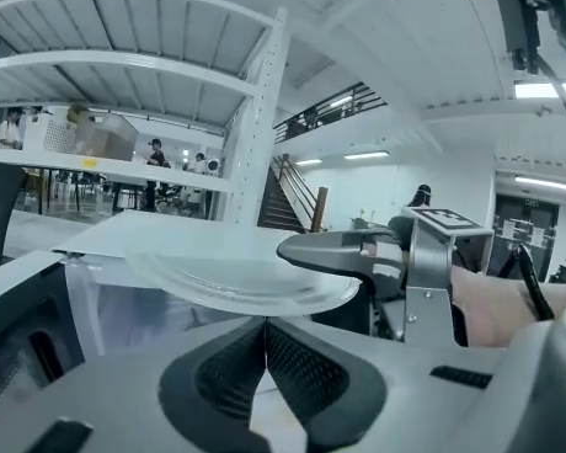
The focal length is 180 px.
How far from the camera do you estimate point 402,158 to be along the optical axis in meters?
3.617

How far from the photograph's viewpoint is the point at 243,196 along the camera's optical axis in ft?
2.398

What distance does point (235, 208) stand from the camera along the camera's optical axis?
72.6cm

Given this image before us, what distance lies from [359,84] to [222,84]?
13.765 ft

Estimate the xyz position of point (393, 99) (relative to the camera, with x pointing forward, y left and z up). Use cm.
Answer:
(196.2, -143.5, 161.4)

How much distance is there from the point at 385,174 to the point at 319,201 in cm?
167.7

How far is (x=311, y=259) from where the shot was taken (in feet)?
0.443

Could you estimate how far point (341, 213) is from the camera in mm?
4764

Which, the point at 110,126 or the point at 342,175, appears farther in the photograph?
the point at 342,175

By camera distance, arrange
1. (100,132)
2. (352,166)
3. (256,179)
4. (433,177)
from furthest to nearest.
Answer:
(352,166)
(433,177)
(256,179)
(100,132)

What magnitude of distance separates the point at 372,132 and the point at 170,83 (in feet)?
12.602

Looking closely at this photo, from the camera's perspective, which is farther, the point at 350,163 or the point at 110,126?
the point at 350,163

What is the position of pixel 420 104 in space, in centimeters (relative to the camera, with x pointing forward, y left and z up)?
(217.3, -206.4, 179.5)

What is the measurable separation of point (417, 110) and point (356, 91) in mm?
1970

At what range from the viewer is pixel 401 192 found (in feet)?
11.886

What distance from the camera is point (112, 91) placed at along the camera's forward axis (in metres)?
0.629

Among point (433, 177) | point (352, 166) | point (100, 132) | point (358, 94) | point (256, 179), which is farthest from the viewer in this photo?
point (352, 166)

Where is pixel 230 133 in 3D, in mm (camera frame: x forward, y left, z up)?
(1001, 299, 550)

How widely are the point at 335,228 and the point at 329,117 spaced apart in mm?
2905

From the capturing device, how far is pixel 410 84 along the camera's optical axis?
1.860 m

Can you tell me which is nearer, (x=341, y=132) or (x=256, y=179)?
(x=256, y=179)

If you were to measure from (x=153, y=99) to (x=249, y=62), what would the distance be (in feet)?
2.043

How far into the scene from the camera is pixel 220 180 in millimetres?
679
